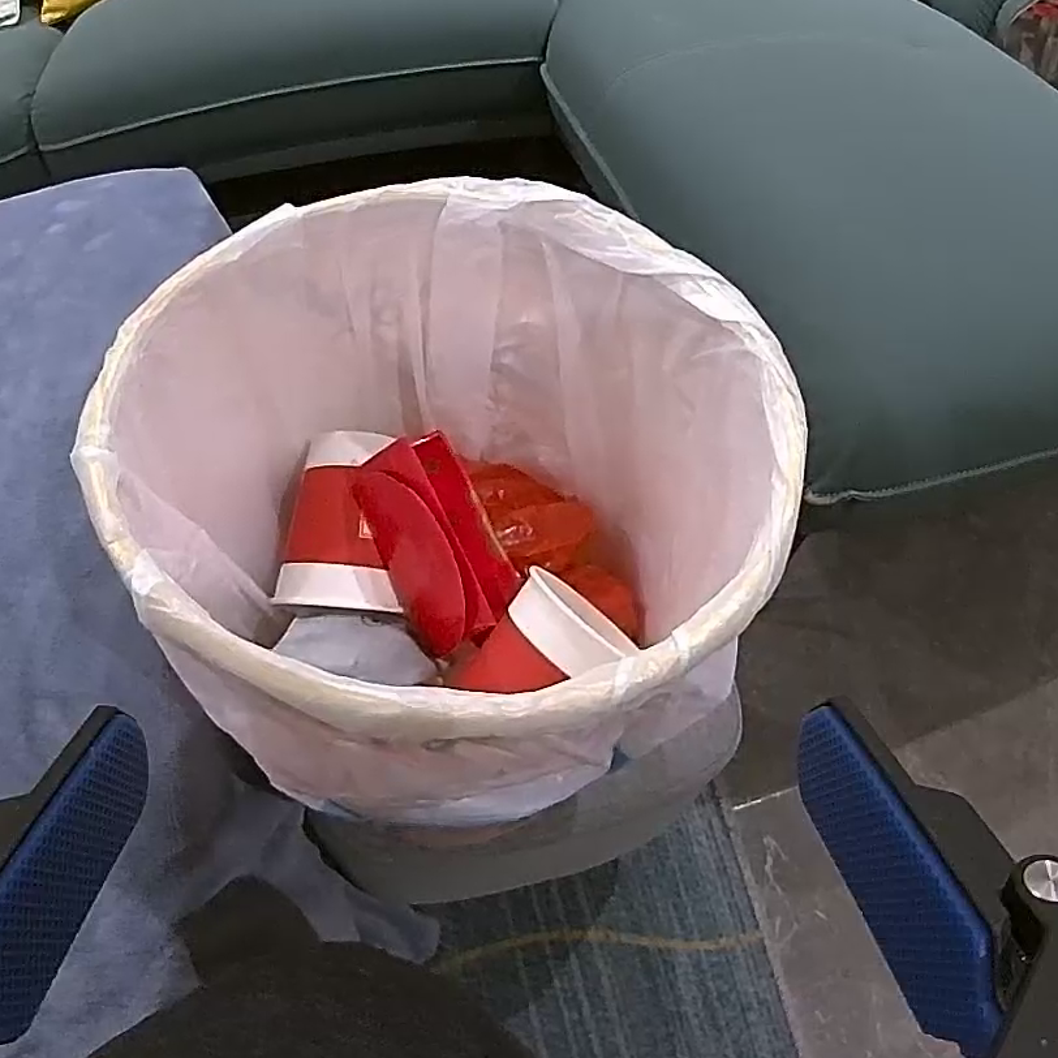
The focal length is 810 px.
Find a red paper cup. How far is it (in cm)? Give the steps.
Pixel: (327, 551)
Opposite edges: (337, 431), (337, 607)
Span in the image = 607 - 431 = 176 px
Real span ≈ 8.7 cm
Depth = focal length · real span / span in the image = 810 · 8.7 / 176 = 40.0 cm
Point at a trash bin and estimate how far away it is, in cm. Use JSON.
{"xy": [516, 317], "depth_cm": 37.9}
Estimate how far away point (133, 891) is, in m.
0.245
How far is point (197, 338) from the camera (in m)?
0.315
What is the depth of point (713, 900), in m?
0.635
